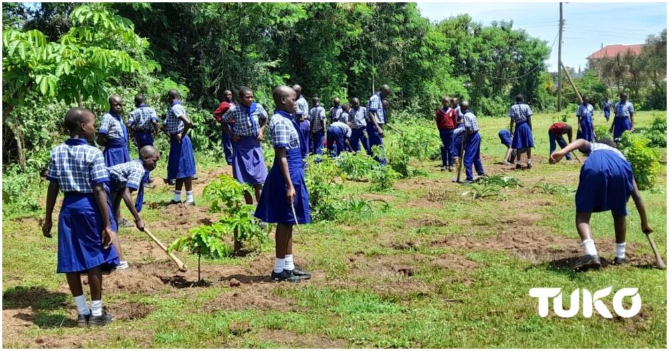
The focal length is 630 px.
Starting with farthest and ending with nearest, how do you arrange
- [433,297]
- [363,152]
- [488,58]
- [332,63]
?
[488,58] → [332,63] → [363,152] → [433,297]

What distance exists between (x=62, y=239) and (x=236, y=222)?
1.94 meters

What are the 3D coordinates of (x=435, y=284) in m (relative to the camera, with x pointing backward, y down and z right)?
(-5.62, 0.97, 0.89)

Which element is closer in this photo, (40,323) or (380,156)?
(40,323)

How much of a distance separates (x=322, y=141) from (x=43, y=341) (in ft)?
36.6

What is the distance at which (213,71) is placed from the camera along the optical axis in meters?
19.2

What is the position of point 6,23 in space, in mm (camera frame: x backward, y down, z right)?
(-7453, -1787, -3861)

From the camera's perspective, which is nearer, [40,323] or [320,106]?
[40,323]

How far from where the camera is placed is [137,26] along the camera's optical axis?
1827 centimetres

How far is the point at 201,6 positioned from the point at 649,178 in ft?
41.6

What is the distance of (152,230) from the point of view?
8219mm

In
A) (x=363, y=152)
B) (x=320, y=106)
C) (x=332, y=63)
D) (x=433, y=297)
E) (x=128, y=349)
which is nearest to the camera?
(x=128, y=349)

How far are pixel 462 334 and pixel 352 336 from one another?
773 mm

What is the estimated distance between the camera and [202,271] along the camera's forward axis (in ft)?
20.7

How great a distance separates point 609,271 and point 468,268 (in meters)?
1.27

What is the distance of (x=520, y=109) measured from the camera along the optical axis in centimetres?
1411

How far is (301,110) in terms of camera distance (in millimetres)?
13125

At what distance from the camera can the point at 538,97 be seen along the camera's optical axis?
46219mm

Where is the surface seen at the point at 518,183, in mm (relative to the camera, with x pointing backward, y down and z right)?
(-11523, 146, 3353)

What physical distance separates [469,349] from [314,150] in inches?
448

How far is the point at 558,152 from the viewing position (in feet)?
19.2

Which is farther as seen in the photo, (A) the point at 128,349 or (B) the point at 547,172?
(B) the point at 547,172

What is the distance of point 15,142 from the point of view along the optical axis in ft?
41.1
